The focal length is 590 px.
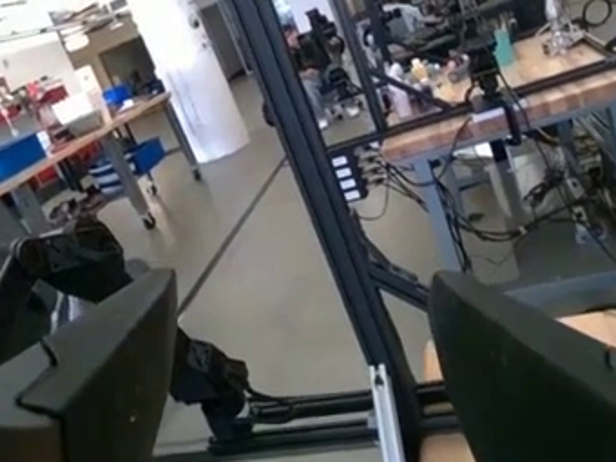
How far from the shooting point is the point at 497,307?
9.3 cm

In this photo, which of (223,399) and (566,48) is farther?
(566,48)

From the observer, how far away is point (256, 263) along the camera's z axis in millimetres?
3607

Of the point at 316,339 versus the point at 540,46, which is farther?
the point at 316,339

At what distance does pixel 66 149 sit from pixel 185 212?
1.22m

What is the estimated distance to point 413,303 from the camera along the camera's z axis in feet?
2.16

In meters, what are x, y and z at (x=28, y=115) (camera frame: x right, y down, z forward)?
(-2.380, -0.983, 4.757)

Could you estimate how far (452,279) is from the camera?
0.340 ft

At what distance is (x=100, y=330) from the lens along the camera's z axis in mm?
77

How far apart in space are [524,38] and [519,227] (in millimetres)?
817

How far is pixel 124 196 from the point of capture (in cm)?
517.2

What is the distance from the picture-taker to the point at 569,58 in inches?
79.99

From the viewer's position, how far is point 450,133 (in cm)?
182.0

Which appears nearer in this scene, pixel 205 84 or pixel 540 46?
pixel 540 46

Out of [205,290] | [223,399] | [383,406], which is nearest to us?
[383,406]

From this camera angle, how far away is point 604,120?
6.002ft

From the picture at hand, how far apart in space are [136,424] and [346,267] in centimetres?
57.5

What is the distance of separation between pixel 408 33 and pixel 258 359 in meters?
1.80

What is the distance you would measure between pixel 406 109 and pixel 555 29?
2.128ft

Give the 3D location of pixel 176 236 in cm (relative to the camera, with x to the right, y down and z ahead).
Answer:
(-104.3, 4.1, 459.8)

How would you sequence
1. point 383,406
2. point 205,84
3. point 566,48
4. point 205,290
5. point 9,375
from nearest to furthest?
1. point 9,375
2. point 383,406
3. point 566,48
4. point 205,290
5. point 205,84

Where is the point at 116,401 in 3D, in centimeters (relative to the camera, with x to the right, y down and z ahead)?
(-2.4, 2.1, 7.3)

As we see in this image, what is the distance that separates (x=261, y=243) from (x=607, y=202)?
211.6 cm
